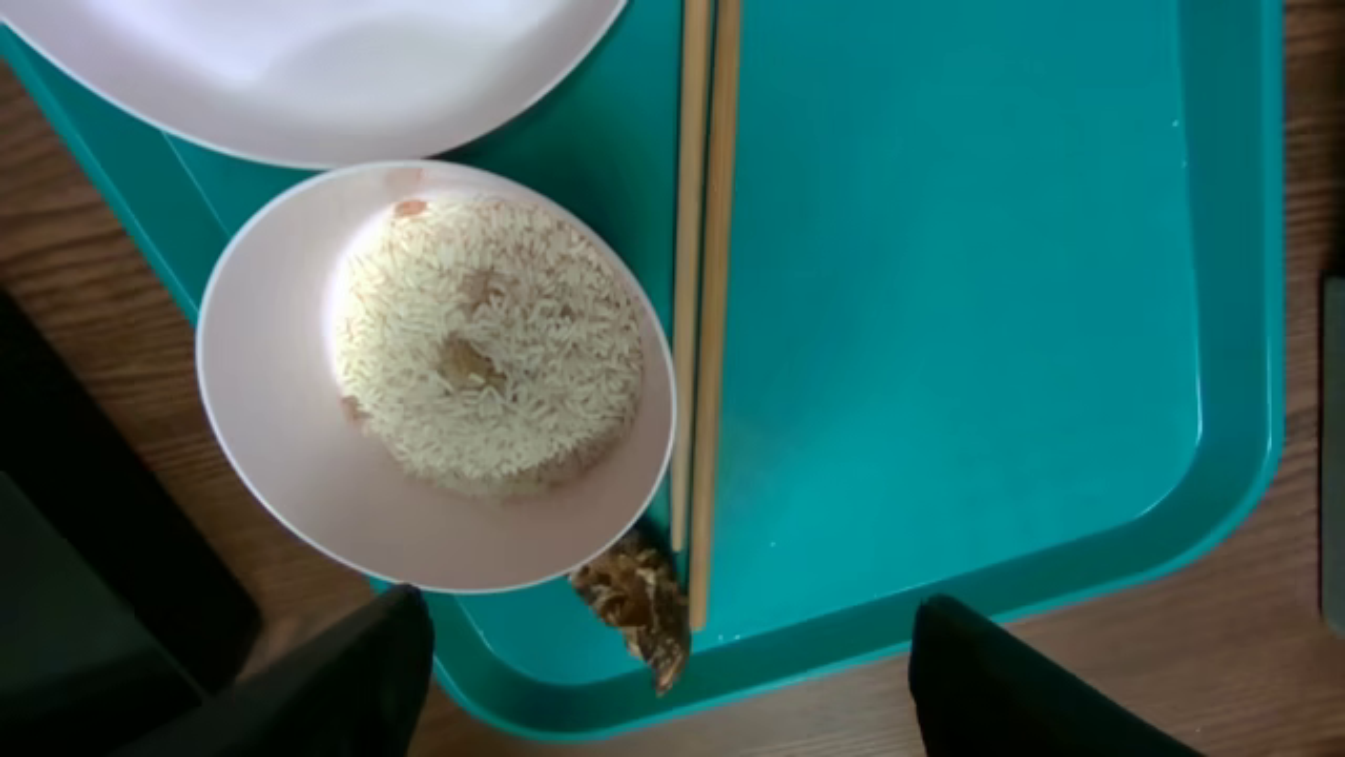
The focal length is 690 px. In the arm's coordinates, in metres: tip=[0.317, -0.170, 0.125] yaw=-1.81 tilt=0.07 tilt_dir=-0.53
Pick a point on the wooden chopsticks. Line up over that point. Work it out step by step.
Wooden chopsticks: at (705, 295)
Spot straight below the gripper: (665, 382)
Offset right in the image ≈ 0.012 m
Offset up in the image ≈ 0.013 m
Image right, in the arm's axes = (cos(yaw), sin(yaw)) = (cos(-1.81), sin(-1.81)) = (-0.237, -0.972)
Image up, in the arm's axes = (-sin(yaw), cos(yaw)) = (0.972, -0.237)
Move = offset right * image right + offset up * image up = 0.012 * (-0.237, -0.972) + 0.013 * (0.972, -0.237) = (0.010, -0.015) m
Target = tip + move = (0.317, -0.170) + (0.010, -0.015) = (0.327, -0.185) m
Length of the move = sqrt(0.010^2 + (-0.015)^2) = 0.018 m
Already lined up (within 0.02 m)? 0.018 < 0.02, so yes
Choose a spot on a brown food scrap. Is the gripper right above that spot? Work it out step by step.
Brown food scrap: at (639, 606)
Spot straight below the gripper: (665, 382)
Offset right in the image ≈ -0.007 m
Offset up in the image ≈ -0.092 m
Image right, in the arm's axes = (cos(yaw), sin(yaw)) = (cos(-1.81), sin(-1.81)) = (-0.237, -0.972)
Image up, in the arm's axes = (-sin(yaw), cos(yaw)) = (0.972, -0.237)
Move = offset right * image right + offset up * image up = -0.007 * (-0.237, -0.972) + (-0.092) * (0.972, -0.237) = (-0.088, 0.029) m
Target = tip + move = (0.317, -0.170) + (-0.088, 0.029) = (0.229, -0.141) m
Length of the move = sqrt((-0.088)^2 + 0.029^2) = 0.093 m
Lined up (within 0.02 m)? 0.093 >= 0.02, so no
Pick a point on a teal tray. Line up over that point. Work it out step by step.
Teal tray: at (988, 316)
Spot straight below the gripper: (665, 382)
Offset right in the image ≈ 0.103 m
Offset up in the image ≈ 0.005 m
Image right, in the arm's axes = (cos(yaw), sin(yaw)) = (cos(-1.81), sin(-1.81)) = (-0.237, -0.972)
Image up, in the arm's axes = (-sin(yaw), cos(yaw)) = (0.972, -0.237)
Move = offset right * image right + offset up * image up = 0.103 * (-0.237, -0.972) + 0.005 * (0.972, -0.237) = (-0.020, -0.101) m
Target = tip + move = (0.317, -0.170) + (-0.020, -0.101) = (0.297, -0.271) m
Length of the move = sqrt((-0.020)^2 + (-0.101)^2) = 0.103 m
Already lined up (within 0.02 m)? 0.103 >= 0.02, so no
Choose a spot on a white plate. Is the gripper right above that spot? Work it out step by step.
White plate: at (316, 74)
Spot straight below the gripper: (665, 382)
Offset right in the image ≈ -0.092 m
Offset up in the image ≈ 0.073 m
Image right, in the arm's axes = (cos(yaw), sin(yaw)) = (cos(-1.81), sin(-1.81)) = (-0.237, -0.972)
Image up, in the arm's axes = (-sin(yaw), cos(yaw)) = (0.972, -0.237)
Move = offset right * image right + offset up * image up = -0.092 * (-0.237, -0.972) + 0.073 * (0.972, -0.237) = (0.093, 0.072) m
Target = tip + move = (0.317, -0.170) + (0.093, 0.072) = (0.410, -0.098) m
Length of the move = sqrt(0.093^2 + 0.072^2) = 0.118 m
Lined up (within 0.02 m)? 0.118 >= 0.02, so no
